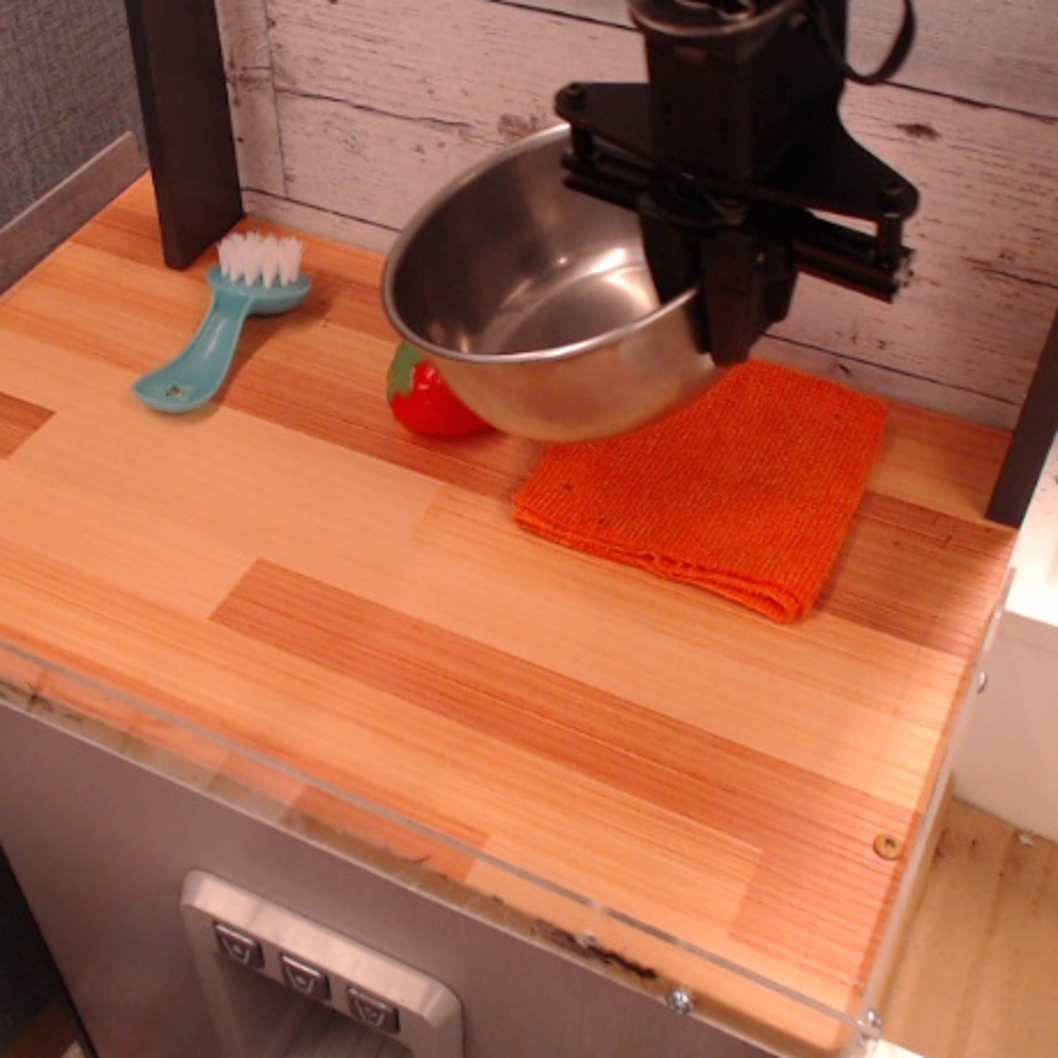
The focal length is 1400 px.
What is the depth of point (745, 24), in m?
0.31
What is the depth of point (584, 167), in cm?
38.7
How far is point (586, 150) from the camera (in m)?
0.39
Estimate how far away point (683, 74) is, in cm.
32.9
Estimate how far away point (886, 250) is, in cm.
33.9
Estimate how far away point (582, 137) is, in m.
0.38
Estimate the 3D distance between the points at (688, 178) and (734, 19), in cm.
4.9
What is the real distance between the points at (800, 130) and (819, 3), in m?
0.03
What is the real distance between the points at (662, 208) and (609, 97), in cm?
3.5
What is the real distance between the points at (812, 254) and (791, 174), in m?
0.02
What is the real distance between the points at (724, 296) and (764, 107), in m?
0.06
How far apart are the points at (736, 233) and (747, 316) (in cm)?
2.6
